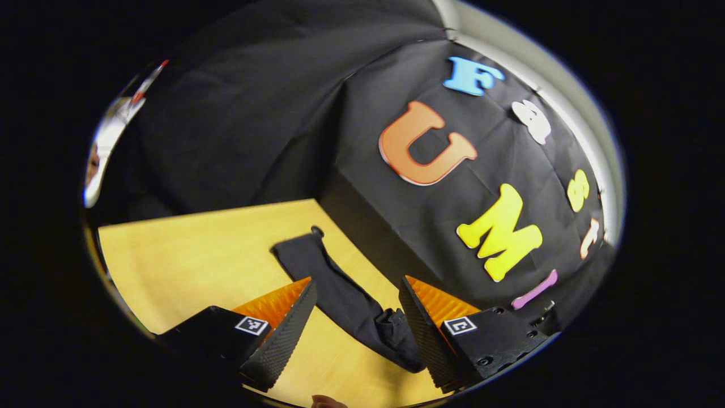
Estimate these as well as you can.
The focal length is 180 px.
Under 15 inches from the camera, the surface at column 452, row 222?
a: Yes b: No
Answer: b
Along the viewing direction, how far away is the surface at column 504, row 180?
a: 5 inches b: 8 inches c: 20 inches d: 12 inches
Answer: c
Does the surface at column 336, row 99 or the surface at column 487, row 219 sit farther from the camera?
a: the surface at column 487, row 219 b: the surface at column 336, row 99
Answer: b
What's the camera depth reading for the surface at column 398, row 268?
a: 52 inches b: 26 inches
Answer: b
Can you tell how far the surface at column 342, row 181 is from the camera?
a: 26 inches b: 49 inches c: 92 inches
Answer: a
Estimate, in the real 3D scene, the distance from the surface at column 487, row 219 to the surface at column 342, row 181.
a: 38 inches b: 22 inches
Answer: b
